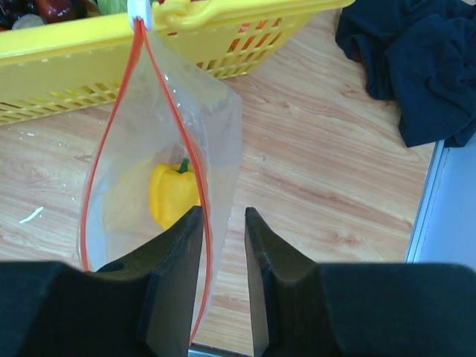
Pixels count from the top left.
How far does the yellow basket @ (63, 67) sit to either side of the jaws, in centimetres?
left by 12.6 cm
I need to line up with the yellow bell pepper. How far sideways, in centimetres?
left by 7.5 cm
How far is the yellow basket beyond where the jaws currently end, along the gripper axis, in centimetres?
12.5 cm
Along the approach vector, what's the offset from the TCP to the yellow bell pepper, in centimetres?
15.2 cm
